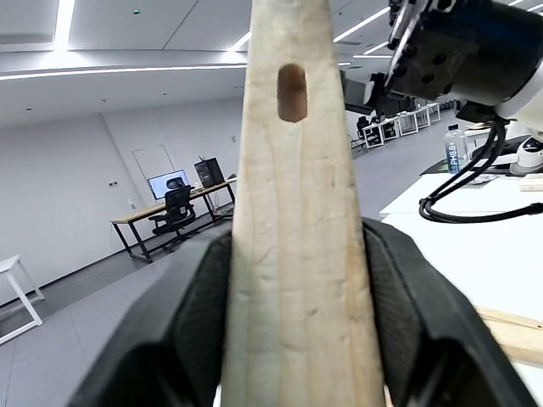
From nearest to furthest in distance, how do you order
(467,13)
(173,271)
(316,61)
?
(173,271) → (316,61) → (467,13)

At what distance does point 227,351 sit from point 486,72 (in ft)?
0.662

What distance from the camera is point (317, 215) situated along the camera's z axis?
0.078 m

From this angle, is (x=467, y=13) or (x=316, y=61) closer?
(x=316, y=61)

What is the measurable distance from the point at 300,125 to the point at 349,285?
0.054m

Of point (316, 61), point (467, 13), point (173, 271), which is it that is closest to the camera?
point (173, 271)

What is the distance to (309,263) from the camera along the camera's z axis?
0.073 metres

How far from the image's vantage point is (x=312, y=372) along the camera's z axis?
2.53 inches

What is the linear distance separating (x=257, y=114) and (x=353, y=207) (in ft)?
0.151

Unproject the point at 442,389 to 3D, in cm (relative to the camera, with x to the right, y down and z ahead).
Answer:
(3.4, 3.6, 5.3)

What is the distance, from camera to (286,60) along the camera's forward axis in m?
0.095

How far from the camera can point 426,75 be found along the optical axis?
6.20 inches

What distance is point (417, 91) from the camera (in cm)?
16.3

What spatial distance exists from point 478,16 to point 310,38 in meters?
0.113

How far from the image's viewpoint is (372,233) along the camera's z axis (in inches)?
2.93

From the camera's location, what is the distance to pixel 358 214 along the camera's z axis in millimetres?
78

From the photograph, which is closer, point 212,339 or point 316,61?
point 212,339

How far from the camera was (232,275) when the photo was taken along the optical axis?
2.94 inches

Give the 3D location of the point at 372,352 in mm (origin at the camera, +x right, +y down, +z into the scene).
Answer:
(23, 34, 65)

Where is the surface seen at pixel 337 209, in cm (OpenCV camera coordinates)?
(1.8, -0.2, 7.8)

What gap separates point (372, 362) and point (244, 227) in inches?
1.95

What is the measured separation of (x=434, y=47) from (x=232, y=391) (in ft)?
0.616

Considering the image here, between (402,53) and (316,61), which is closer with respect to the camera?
(316,61)
